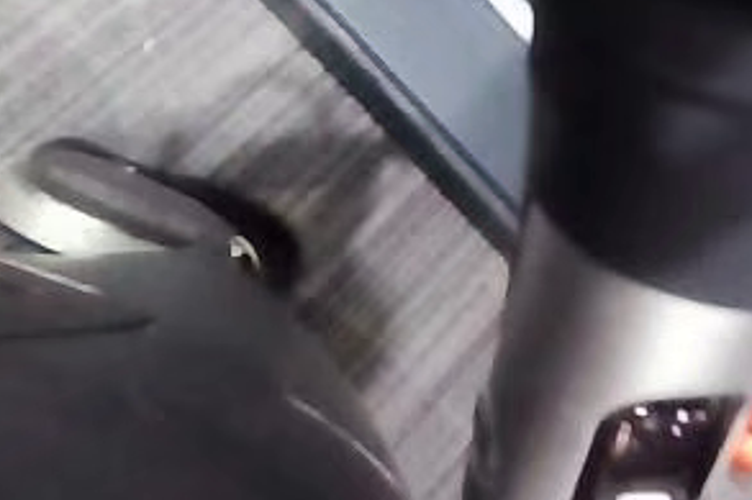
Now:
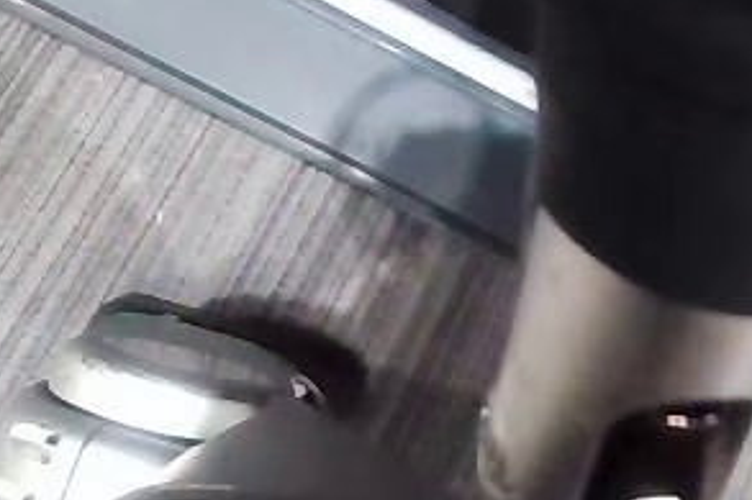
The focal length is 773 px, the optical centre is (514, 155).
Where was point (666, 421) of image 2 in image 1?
on the gripper
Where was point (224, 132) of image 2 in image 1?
out of view
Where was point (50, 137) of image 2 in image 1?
out of view
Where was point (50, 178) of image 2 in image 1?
out of view
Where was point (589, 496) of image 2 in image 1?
on the gripper
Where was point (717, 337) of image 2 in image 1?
on the gripper
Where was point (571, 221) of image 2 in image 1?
on the gripper
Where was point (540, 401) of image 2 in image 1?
on the gripper
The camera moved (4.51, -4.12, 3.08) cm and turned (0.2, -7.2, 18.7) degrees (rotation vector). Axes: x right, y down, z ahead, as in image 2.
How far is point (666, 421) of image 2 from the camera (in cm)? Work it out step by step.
Match in image 1: it moves with the camera, so can't triangulate
Estimated depth ≈ 7.6 cm
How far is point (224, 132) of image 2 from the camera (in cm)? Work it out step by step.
Match in image 1: out of view, so can't triangulate
Estimated depth ≈ 52.6 cm
